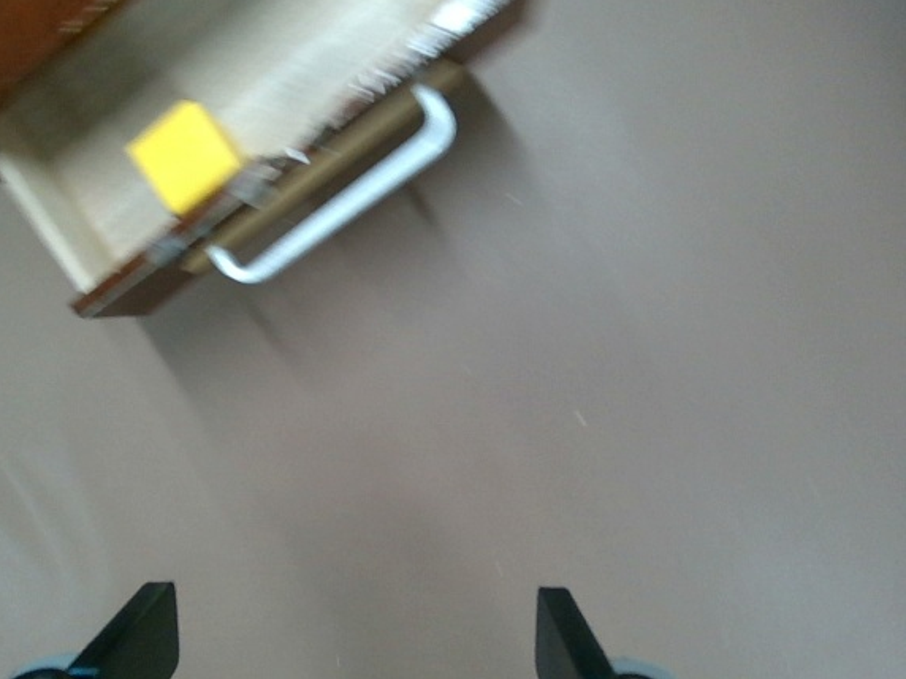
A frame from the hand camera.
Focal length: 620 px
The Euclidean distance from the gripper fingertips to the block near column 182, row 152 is 30.1 centimeters.
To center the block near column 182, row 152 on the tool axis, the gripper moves 11.7 centimeters left and 17.0 centimeters up.
